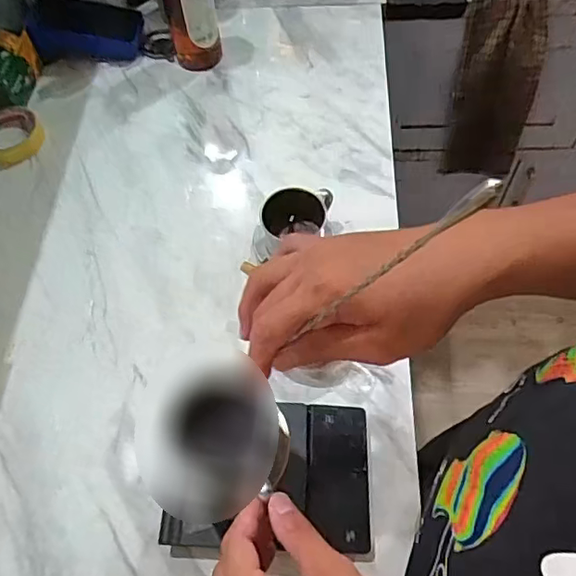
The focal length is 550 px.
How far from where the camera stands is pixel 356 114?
762 mm

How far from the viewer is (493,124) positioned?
1.07m

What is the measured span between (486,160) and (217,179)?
0.68 meters

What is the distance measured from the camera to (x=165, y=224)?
2.229 feet

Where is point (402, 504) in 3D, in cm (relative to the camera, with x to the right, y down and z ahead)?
(10.3, 19.5, 49.9)

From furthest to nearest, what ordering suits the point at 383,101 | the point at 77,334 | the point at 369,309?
the point at 383,101
the point at 77,334
the point at 369,309

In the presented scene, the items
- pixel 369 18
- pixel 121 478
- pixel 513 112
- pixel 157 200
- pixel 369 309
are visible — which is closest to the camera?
pixel 369 309

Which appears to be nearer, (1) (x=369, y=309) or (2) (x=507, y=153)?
(1) (x=369, y=309)

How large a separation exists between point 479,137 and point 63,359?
887 millimetres

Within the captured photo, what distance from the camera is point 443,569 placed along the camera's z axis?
31.4 cm

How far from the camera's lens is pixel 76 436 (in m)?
0.55

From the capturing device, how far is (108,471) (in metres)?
0.53

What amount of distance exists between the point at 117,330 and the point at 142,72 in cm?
44.2

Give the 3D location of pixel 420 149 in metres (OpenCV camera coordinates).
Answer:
(0.277, -0.289, 1.150)

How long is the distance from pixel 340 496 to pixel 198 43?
0.65 metres

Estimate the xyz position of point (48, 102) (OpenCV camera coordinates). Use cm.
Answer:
(-35.7, -27.7, 81.0)

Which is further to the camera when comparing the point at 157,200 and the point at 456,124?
the point at 456,124

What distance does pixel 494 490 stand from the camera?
0.29m

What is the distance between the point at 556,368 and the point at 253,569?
0.21m

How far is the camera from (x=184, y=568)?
48.5 cm

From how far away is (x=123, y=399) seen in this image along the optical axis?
0.57 metres

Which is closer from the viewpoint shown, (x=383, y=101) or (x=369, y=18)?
(x=383, y=101)

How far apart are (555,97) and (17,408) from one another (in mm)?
1022
